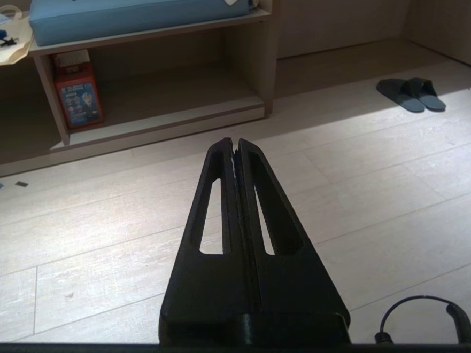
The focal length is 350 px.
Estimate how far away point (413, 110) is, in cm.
147.4
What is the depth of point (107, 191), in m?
1.16
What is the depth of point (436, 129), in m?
1.37
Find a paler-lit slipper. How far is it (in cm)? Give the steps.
Position in the image: (393, 87)
Endpoints: (381, 79), (424, 106)
Size in the image = √((424 - 381)² + (106 - 79)²) = 51 px
Actual size ≈ 23.0 cm
Depth = focal length × actual size / size in the image = 350 × 23.0 / 51 = 157.8 cm
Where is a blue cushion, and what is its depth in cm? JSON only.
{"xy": [139, 4], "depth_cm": 108.0}
